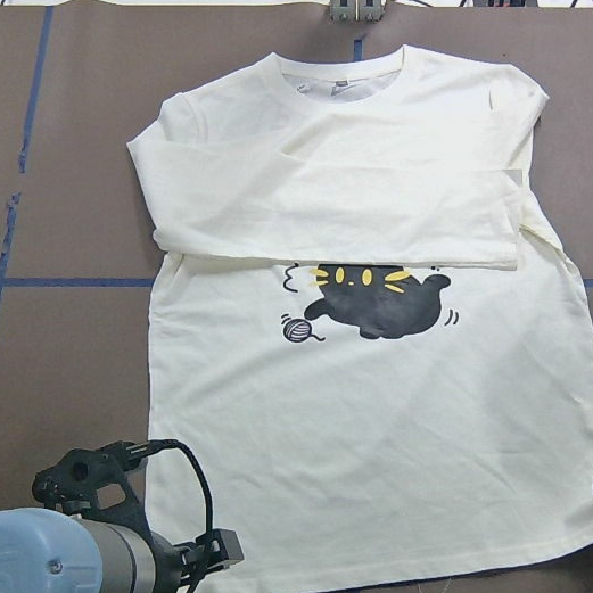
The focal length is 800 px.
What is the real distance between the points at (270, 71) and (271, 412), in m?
0.447
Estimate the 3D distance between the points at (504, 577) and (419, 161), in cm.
49.2
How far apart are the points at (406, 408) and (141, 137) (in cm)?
45.9
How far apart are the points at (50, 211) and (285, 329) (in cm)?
31.8
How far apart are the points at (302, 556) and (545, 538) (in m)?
0.243
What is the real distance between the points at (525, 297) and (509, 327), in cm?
4.1
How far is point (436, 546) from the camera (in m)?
0.792
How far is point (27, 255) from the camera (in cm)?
90.4
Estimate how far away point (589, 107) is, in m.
0.989
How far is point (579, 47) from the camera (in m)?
1.021
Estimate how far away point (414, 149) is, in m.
0.963
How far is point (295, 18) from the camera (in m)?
1.026
